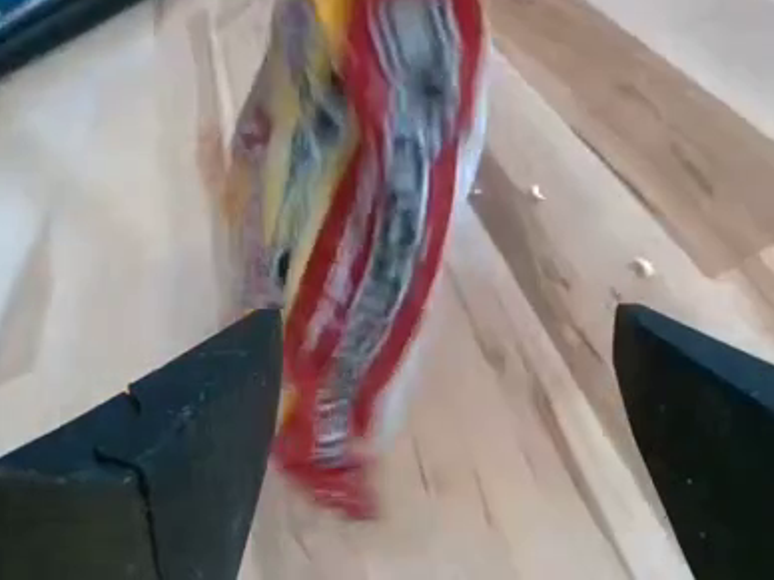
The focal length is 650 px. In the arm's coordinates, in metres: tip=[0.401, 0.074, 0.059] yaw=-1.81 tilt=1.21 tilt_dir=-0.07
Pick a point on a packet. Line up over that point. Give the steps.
Packet: pixel (370, 184)
Where the gripper would land: (553, 491)
Gap right in the image ≈ -0.009 m
Gap up in the image ≈ 0.029 m
Image right, in the arm's axes = (cos(yaw), sin(yaw)) = (cos(-1.81), sin(-1.81)) = (-0.237, -0.972)
Image up, in the arm's axes = (-sin(yaw), cos(yaw)) = (0.972, -0.237)
Move = gap right × image right + gap up × image up = -0.009 × (-0.237, -0.972) + 0.029 × (0.972, -0.237) = (0.030, 0.002) m
Target = tip + move = (0.401, 0.074) + (0.030, 0.002) = (0.431, 0.076) m
Length of the move = √(0.030² + 0.002²) = 0.030 m
Lined up before the move (within 0.02 m)? 0.030 ≥ 0.02, so no
